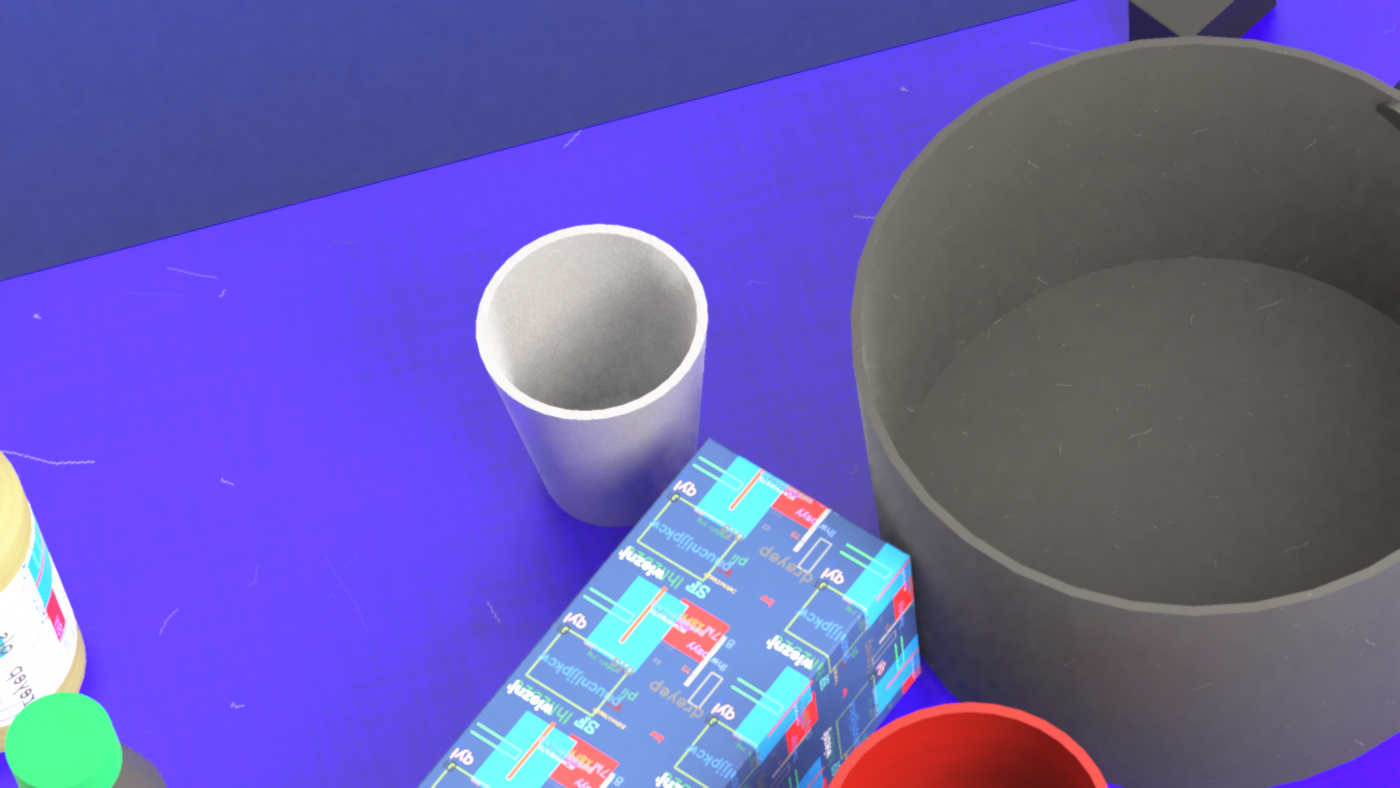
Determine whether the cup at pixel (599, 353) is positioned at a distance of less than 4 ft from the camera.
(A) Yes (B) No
(B) No
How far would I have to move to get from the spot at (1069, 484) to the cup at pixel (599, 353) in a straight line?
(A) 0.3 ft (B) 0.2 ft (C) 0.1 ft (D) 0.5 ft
(D) 0.5 ft
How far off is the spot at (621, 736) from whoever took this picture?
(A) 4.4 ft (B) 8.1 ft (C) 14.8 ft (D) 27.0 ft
(A) 4.4 ft
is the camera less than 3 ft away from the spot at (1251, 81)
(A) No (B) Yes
(A) No
